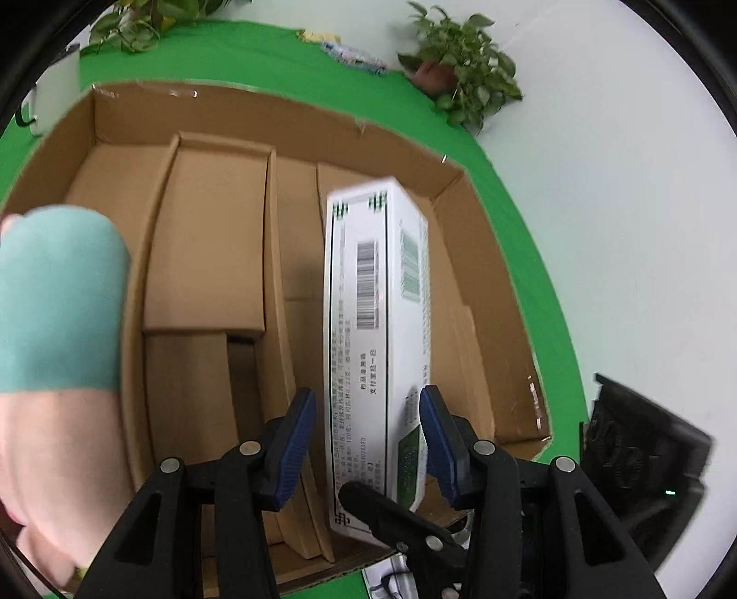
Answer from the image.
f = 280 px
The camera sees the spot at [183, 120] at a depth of 17.3cm.
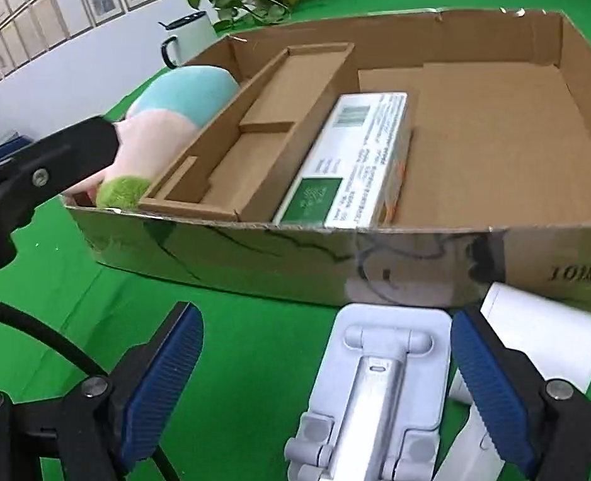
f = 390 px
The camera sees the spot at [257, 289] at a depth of 24.0cm.
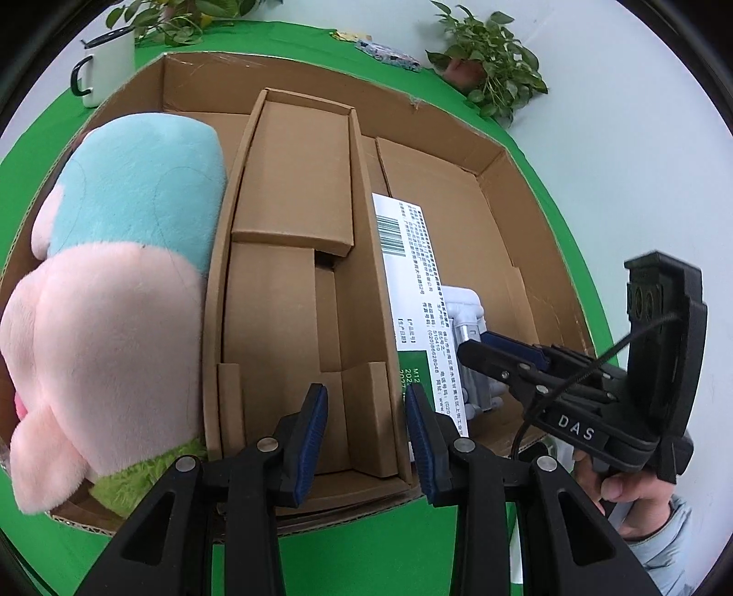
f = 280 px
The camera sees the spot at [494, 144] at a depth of 31.0cm.
